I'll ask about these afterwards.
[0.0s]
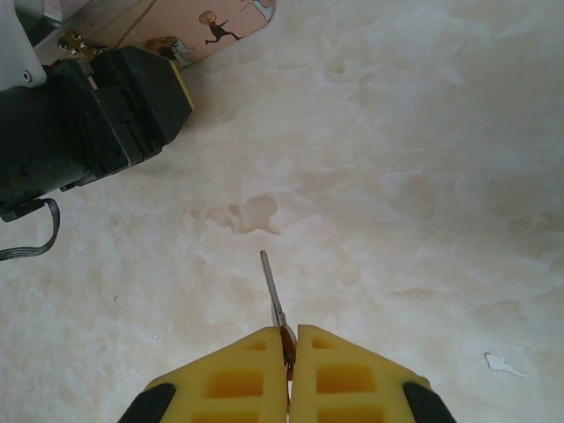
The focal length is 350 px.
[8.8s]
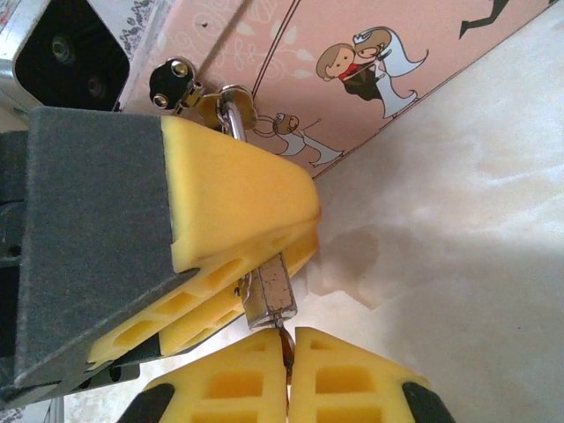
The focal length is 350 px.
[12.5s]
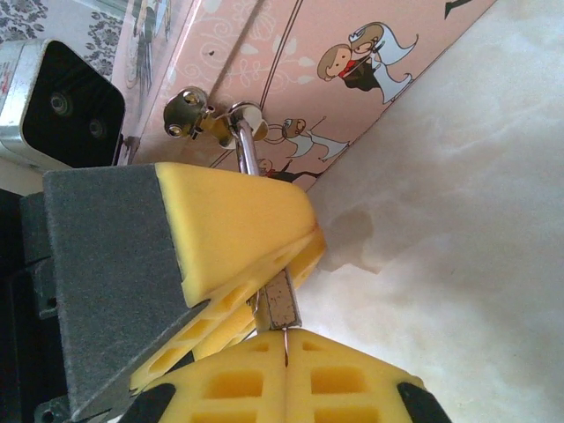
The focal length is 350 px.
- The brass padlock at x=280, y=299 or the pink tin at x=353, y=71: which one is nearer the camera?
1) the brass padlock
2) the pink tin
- 1)
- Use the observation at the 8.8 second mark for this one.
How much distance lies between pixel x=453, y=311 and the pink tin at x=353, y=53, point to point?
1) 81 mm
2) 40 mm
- 1)
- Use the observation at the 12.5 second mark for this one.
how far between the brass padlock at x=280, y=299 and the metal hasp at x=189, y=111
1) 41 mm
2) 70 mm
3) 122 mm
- 2)
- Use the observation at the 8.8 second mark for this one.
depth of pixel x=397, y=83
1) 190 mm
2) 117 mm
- 2)
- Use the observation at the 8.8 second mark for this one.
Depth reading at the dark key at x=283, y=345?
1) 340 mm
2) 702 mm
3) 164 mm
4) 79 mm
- 4)
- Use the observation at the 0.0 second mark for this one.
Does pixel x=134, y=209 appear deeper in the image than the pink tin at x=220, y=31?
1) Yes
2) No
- 1)
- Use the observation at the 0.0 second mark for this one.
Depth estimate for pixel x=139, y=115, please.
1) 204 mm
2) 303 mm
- 1)
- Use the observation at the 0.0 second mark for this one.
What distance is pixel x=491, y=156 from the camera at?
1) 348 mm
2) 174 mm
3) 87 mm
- 2)
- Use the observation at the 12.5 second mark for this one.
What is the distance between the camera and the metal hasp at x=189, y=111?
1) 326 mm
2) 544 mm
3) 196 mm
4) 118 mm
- 4)
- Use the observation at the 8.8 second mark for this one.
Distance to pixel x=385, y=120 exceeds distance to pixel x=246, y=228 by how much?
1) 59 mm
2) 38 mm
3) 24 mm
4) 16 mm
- 1)
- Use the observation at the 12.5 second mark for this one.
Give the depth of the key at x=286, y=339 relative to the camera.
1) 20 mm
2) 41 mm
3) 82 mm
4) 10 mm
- 3)
